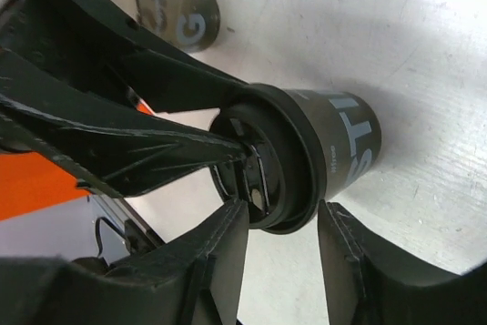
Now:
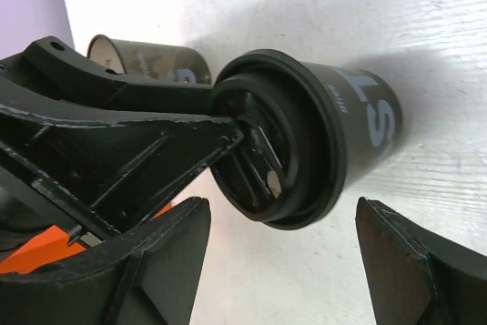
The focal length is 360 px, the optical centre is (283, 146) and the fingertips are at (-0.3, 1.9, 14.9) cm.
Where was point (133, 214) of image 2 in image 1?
[133, 179]
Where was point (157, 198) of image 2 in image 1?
[157, 172]
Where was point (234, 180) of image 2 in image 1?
[226, 176]
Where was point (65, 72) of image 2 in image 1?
[86, 22]
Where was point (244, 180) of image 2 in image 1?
[234, 182]
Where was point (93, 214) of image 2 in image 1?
[104, 184]
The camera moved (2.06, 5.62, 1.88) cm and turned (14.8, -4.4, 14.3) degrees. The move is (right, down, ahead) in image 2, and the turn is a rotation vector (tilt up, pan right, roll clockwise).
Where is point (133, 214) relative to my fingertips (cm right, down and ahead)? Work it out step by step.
In image 1: (133, 179)
Lens distortion: small
Corrected for the turn = (133, 179) rotated by (-14.8, 4.4, -14.3) degrees = (180, 309)
Shift in y = 309 − 214 = 95 px
Pixels from centre = 309 − 146 = 163 px
Depth = (focal length × move down − pixels from centre × move ahead) / shift = (360 × 5.62 − 163 × 1.88) / 95 = (2023.2 − 306.44) / 95 = 1716.76 / 95 = 18.1 cm
Right of the camera = (x − centre x) × depth / focal length = (133 − 283) × 18.1 / 360 = -7.5 cm
Down from the camera = (y − centre y) × depth / focal length = (214 − 146) × 18.1 / 360 = 3.4 cm
From the fingertips = (right, down, depth) − fingertips = (-7.5, 3.4, 18.1) − (-0.3, 1.9, 14.9) = (-7.2, 1.5, 3.2) cm
Between the fingers? no
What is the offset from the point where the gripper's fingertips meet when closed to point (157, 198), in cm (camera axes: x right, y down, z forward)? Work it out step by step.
In image 1: (157, 172)
Lens distortion: small
Corrected for the turn = (157, 172) rotated by (-14.8, 4.4, -14.3) degrees = (203, 296)
Shift in y = 296 − 198 = 98 px
Pixels from centre = 296 − 146 = 150 px
Depth = (focal length × move down − pixels from centre × move ahead) / shift = (360 × 5.62 − 150 × 1.88) / 98 = (2023.2 − 282) / 98 = 1741.2 / 98 = 17.8 cm
Right of the camera = (x − centre x) × depth / focal length = (157 − 283) × 17.8 / 360 = -6.2 cm
Down from the camera = (y − centre y) × depth / focal length = (198 − 146) × 17.8 / 360 = 2.6 cm
From the fingertips = (right, down, depth) − fingertips = (-6.2, 2.6, 17.8) − (-0.3, 1.9, 14.9) = (-5.9, 0.7, 2.9) cm
Between the fingers? no
